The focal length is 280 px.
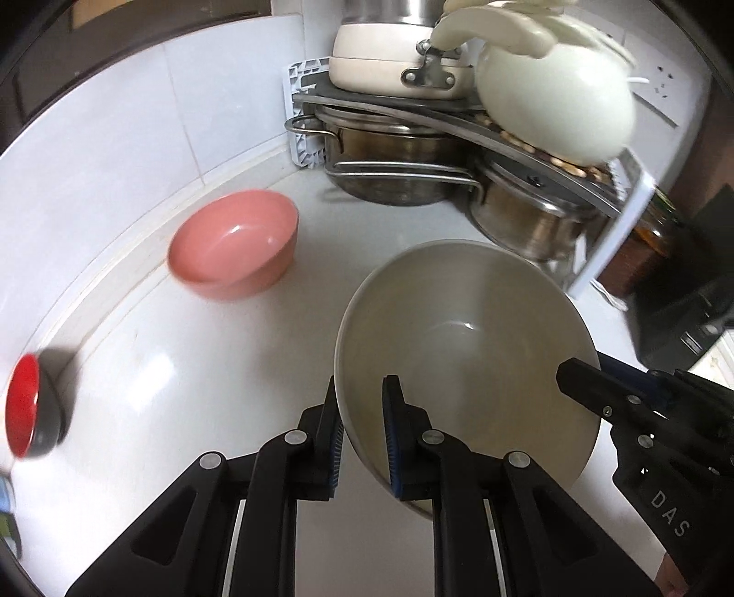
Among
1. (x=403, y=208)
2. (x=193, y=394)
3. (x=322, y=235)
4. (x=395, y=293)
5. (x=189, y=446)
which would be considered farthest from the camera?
(x=403, y=208)

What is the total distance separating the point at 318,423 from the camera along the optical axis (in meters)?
0.086

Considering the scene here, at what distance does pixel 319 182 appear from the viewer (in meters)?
0.355

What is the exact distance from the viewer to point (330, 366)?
0.700ft

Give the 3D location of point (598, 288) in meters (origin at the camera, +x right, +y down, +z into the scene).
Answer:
(0.289, -0.030, 0.257)

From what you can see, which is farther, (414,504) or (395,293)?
(395,293)

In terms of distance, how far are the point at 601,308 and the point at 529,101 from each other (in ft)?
0.802

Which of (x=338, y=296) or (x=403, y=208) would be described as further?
(x=403, y=208)

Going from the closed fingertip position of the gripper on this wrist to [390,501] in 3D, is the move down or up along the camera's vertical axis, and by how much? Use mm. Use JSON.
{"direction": "down", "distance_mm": 92}

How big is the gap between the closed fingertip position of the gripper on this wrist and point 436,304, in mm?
58

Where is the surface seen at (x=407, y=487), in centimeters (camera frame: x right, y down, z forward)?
(1.2, 4.7, 6.5)

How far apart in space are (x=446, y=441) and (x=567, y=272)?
0.982ft

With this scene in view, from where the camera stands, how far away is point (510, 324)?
0.144 m

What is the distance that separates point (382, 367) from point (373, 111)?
0.247 m

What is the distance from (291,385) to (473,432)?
0.133m

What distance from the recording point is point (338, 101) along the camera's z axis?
0.235 m

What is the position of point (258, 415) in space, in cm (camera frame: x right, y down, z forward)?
(-7.8, 7.7, 19.0)

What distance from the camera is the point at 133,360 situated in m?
0.207

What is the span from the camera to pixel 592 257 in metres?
0.186

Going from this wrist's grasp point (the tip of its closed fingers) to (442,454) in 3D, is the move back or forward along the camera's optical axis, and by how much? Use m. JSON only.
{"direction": "back", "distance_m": 0.062}

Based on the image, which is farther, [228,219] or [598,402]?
[228,219]

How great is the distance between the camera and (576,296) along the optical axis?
0.735 ft

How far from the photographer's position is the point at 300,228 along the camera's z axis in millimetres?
301

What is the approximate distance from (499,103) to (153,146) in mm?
333

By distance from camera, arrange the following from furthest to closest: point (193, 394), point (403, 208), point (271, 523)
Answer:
point (403, 208), point (193, 394), point (271, 523)

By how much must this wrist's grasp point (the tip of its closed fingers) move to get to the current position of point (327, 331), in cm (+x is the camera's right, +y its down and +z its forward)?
(-2.9, -1.9, 9.9)

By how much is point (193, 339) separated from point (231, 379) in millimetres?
60
